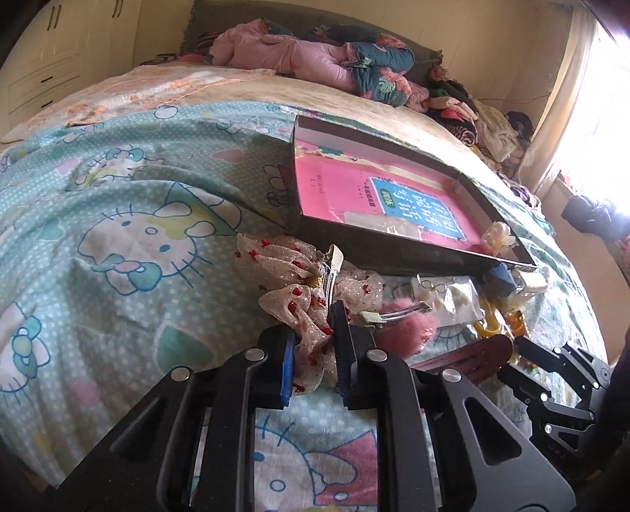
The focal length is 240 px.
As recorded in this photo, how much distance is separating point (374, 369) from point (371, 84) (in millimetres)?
1254

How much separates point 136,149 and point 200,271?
0.212 metres

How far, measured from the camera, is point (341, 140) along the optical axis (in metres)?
0.314

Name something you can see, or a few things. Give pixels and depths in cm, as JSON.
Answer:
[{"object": "cartoon-print bedsheet", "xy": [118, 236], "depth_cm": 12.3}]

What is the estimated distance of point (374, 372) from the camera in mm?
70

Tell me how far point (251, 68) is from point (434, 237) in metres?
1.268

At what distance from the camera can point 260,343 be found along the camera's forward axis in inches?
3.36

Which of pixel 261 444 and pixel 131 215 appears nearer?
pixel 261 444

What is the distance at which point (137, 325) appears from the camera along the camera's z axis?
9.5 cm

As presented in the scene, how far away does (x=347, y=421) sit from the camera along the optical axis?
3.84 inches

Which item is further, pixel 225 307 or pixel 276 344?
pixel 225 307

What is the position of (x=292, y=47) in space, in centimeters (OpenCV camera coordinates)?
(-10.5, -98.1, 86.3)

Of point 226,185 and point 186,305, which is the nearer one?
point 186,305

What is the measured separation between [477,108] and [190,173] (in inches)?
84.26

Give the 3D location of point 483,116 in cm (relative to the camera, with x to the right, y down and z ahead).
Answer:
(130.8, -103.5, 131.8)

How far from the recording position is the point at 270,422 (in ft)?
0.294

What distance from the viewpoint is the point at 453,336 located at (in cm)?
15.0

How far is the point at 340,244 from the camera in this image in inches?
5.77
